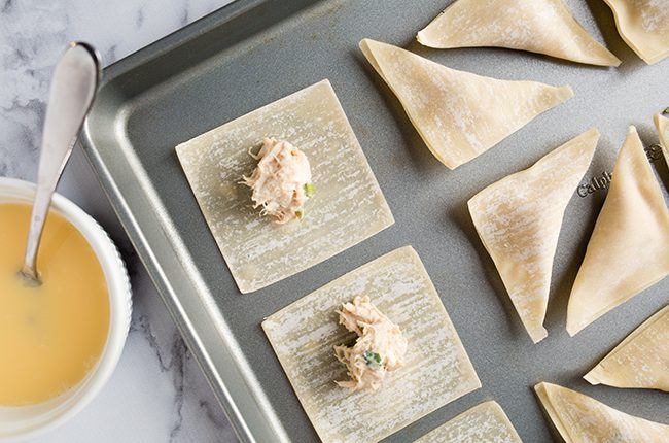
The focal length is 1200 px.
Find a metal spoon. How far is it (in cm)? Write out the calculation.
Position in the image: (60, 135)
Edges: (25, 279), (84, 44)
Span in pixels = √((84 − 25)² + (279 − 44)²) = 242 px
Physical span ≈ 11.3 cm
Depth = focal length × physical span ÷ span in pixels = 1200 × 11.3 ÷ 242 = 56.0 cm
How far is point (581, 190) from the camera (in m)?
0.661
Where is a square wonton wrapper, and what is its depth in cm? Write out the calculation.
Position in the image: (324, 212)
Edges: (205, 216), (365, 159)
Span in pixels = √((365 − 205)² + (216 − 159)²) = 170 px
Physical span ≈ 9.0 cm
Depth = focal length × physical span ÷ span in pixels = 1200 × 9.0 ÷ 170 = 63.5 cm
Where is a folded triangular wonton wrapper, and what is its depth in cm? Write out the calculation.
Position in the image: (459, 102)
Edges: (362, 50), (529, 121)
Span in pixels = √((529 − 362)² + (121 − 50)²) = 181 px
Physical span ≈ 9.7 cm
Depth = focal length × physical span ÷ span in pixels = 1200 × 9.7 ÷ 181 = 64.3 cm
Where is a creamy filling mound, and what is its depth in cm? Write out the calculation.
Position in the image: (370, 345)
Edges: (364, 296), (373, 389)
Span in pixels = √((373 − 364)² + (389 − 296)²) = 93 px
Physical span ≈ 4.9 cm
Depth = focal length × physical span ÷ span in pixels = 1200 × 4.9 ÷ 93 = 63.2 cm
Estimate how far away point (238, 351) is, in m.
0.639
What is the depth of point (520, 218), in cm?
64.9
